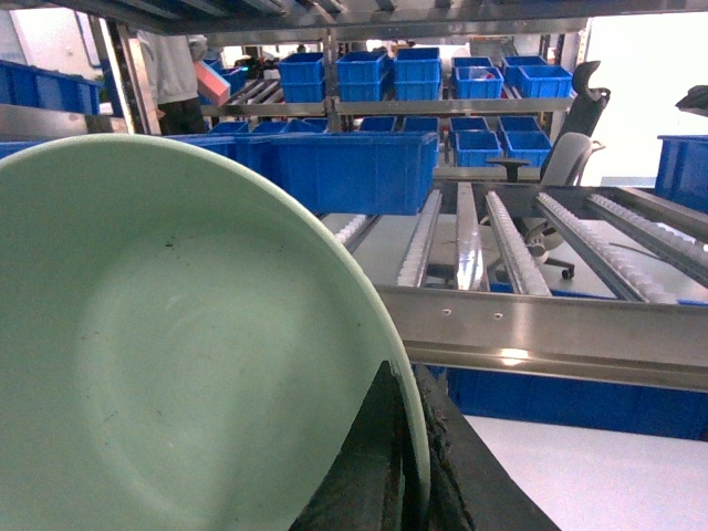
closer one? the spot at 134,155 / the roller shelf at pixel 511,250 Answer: spot at 134,155
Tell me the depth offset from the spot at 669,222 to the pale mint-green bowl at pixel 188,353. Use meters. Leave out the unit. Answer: -0.857
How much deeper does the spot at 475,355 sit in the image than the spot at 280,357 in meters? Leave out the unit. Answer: 0.427
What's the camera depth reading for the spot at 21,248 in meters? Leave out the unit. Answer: 0.109
